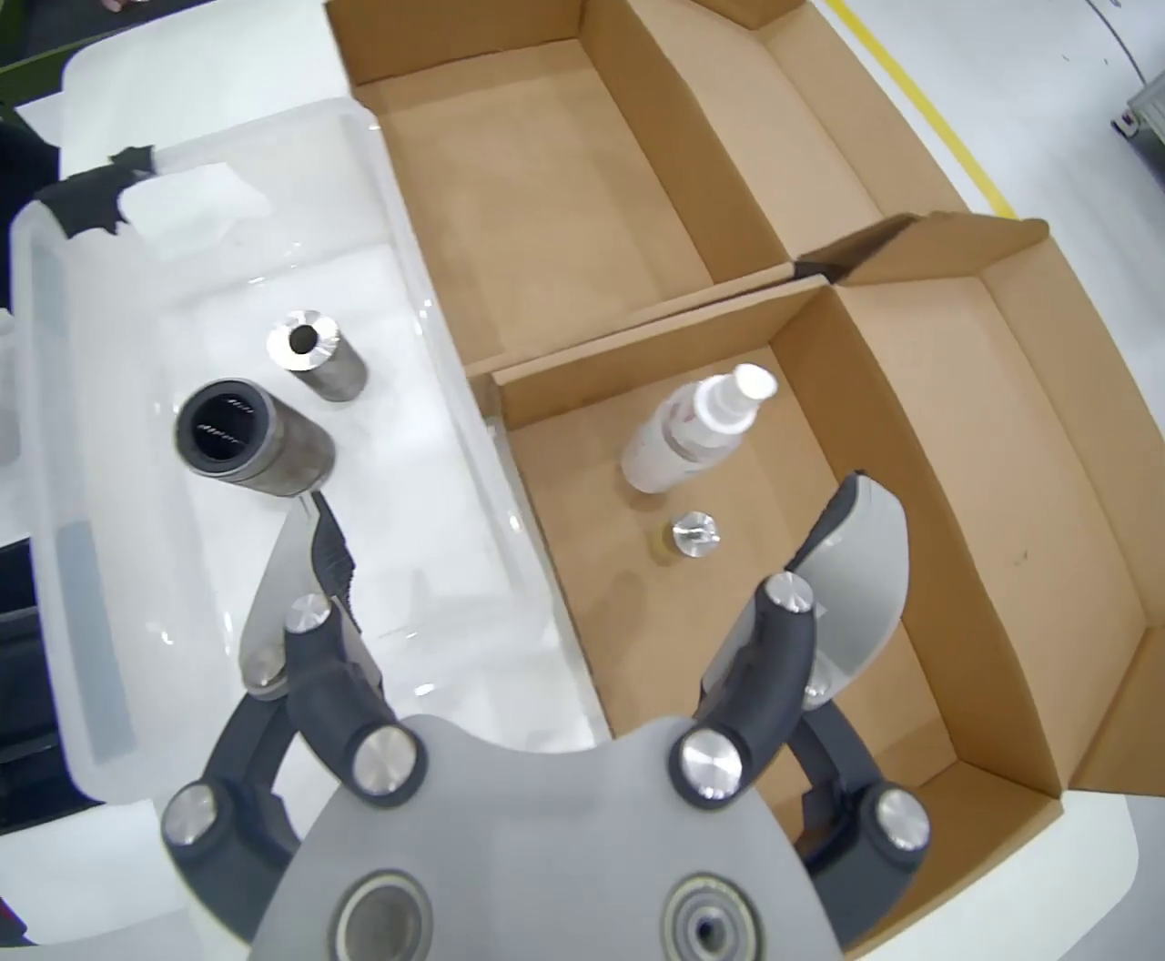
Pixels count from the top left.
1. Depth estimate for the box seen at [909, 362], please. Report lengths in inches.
10.0 in.
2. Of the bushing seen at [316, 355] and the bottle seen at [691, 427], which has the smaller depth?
The bottle.
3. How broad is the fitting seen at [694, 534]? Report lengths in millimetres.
28 mm.
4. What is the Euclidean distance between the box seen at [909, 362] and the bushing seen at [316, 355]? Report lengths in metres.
0.348 m.
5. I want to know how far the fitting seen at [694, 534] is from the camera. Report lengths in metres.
0.260 m.
